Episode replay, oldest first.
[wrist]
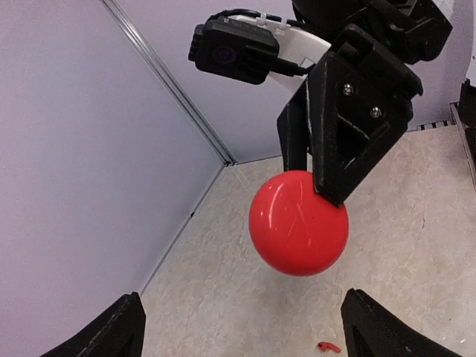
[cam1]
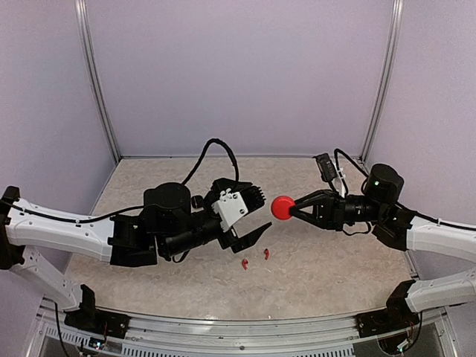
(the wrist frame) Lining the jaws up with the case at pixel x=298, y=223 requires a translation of 0.025 m to the right and 0.020 m up.
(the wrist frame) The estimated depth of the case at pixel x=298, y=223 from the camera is 0.113 m.
